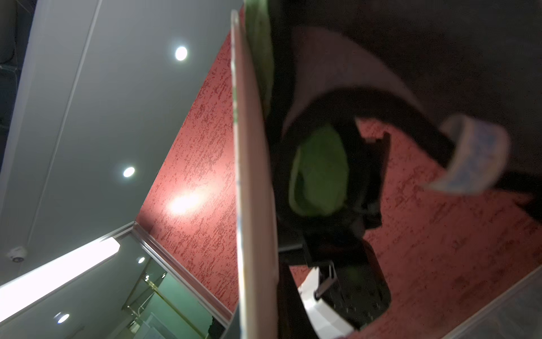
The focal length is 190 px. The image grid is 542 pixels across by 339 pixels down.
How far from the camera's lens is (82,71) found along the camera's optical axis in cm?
127.9

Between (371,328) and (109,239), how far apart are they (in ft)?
2.905

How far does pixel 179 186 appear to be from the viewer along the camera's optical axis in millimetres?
682

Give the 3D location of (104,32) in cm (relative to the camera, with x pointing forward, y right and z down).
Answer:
(124.8, -107.3, -82.1)

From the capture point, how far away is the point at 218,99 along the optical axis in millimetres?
601

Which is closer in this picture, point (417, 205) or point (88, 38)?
point (417, 205)

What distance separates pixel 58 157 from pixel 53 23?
90.9 centimetres

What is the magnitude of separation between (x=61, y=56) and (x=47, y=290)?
134.7 centimetres

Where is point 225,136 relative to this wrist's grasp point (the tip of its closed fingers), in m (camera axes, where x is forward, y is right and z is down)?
(0.517, -0.134, -0.138)

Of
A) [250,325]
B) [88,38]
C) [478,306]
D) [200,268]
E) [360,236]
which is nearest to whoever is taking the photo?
[250,325]

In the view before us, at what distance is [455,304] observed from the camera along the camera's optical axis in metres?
0.516

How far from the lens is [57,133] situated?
1.378m

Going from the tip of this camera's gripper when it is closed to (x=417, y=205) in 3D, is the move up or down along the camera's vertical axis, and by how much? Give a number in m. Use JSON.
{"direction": "down", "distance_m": 0.047}

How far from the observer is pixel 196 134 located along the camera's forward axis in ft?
2.085

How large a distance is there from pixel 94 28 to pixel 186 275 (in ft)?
4.949

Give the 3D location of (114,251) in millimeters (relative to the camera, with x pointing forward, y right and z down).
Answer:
(616, -496, 259)

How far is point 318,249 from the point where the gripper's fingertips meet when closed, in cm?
14.8

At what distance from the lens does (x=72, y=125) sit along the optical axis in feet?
4.670

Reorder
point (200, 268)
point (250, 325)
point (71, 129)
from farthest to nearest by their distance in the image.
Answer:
1. point (71, 129)
2. point (200, 268)
3. point (250, 325)

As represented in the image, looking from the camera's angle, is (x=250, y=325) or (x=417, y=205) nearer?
(x=250, y=325)

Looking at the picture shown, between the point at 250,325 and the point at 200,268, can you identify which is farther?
the point at 200,268

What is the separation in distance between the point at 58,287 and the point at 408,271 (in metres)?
0.930

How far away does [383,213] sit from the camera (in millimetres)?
526

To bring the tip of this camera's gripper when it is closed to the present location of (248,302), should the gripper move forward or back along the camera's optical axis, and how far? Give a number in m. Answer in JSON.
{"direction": "back", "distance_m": 0.045}

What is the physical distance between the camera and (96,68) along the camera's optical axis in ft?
4.376

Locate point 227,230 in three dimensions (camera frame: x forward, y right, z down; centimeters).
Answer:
(66.0, -13.8, 20.6)

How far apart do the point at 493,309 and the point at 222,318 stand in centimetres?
76.0
